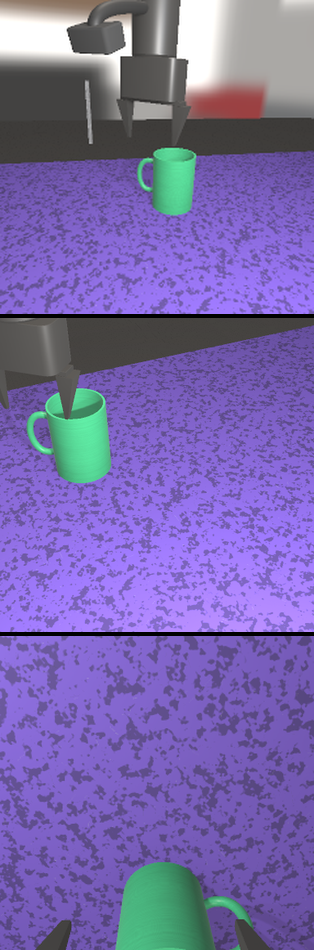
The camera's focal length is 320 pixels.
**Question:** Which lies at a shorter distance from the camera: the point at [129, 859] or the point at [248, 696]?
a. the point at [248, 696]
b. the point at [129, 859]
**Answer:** a

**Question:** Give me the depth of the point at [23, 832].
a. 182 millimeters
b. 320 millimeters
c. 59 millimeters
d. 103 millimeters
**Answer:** b

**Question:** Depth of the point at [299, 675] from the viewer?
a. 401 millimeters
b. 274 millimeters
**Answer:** b

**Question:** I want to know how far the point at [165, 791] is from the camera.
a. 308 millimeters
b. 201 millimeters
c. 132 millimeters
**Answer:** a

